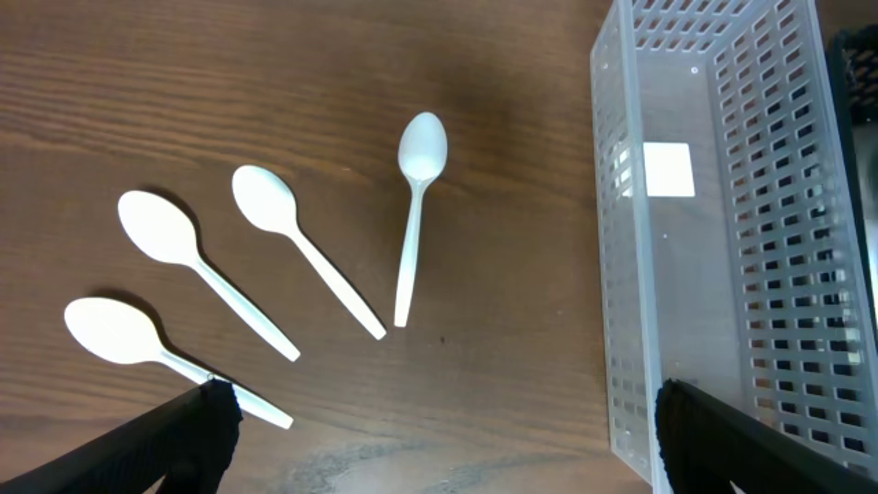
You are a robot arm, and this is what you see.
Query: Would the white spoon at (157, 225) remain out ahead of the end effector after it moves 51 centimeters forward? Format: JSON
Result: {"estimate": false}
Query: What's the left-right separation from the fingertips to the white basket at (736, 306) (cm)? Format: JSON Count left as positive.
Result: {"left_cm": -22.4}
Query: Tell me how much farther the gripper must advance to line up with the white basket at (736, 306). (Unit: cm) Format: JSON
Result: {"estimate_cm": 21.2}
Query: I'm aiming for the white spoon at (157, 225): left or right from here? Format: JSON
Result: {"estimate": "left"}
